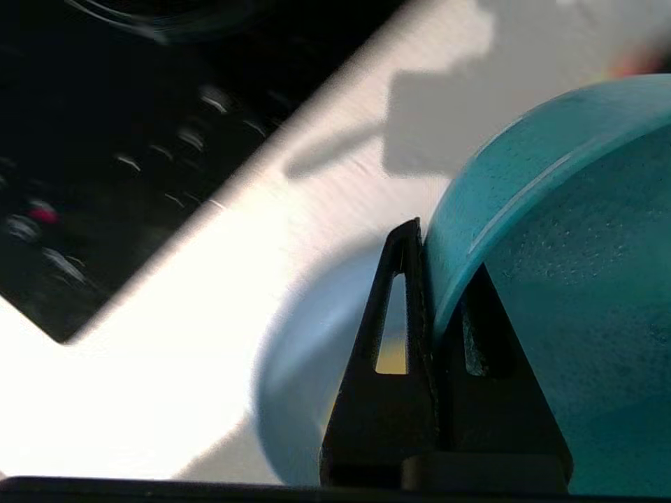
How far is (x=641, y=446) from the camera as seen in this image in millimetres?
135

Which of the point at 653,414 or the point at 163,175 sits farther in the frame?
the point at 163,175

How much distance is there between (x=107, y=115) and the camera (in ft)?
0.921

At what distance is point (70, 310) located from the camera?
0.999 feet

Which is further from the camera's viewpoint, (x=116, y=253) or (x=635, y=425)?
(x=116, y=253)

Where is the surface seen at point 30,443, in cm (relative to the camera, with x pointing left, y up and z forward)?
(20.5, -13.1, 32.2)

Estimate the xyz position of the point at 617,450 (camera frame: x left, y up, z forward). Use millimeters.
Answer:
(-92, -65, 137)

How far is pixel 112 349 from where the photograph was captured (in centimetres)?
31.0

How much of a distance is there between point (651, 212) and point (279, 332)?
9.10 inches

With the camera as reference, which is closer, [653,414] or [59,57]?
[653,414]

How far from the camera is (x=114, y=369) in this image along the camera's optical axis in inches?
12.32

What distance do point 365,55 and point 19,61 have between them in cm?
19.8

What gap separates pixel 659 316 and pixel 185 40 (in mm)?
276

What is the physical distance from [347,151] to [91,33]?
0.160 m

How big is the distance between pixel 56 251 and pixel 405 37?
0.253 meters

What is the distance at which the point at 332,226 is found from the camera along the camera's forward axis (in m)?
0.293

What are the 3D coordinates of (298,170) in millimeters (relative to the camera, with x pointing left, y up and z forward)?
(22, 51, 287)

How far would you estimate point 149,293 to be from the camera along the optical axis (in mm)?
303

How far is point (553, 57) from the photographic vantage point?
271 mm

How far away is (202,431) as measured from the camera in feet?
1.057
